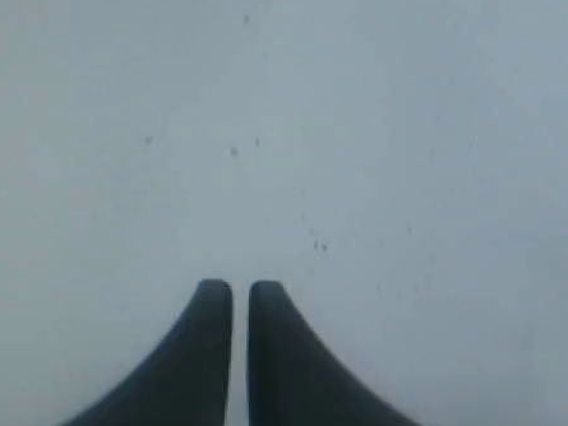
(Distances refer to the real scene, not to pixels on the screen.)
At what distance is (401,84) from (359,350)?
26.4 centimetres

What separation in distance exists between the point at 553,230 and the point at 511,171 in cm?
7.4

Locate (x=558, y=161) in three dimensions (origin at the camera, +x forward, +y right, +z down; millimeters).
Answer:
(630, 266, -51)

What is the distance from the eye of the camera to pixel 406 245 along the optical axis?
0.63m

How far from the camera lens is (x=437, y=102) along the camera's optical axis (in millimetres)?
608

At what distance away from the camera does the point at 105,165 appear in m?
0.58

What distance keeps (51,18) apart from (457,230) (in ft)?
1.42

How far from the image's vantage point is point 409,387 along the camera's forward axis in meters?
0.65

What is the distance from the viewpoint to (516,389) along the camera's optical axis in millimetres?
664

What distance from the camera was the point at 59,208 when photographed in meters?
0.58

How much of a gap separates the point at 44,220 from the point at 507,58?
465 millimetres

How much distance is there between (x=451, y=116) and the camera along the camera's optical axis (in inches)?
24.09

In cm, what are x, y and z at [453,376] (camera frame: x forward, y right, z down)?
(65.5, 16.9, 16.4)

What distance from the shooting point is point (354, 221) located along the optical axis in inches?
24.25

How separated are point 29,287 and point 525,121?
0.50 metres

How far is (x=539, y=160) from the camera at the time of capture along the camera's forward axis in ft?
2.06

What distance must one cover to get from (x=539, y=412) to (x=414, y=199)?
25.7cm

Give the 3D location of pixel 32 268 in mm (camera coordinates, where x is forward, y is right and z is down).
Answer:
(588, -238, 52)
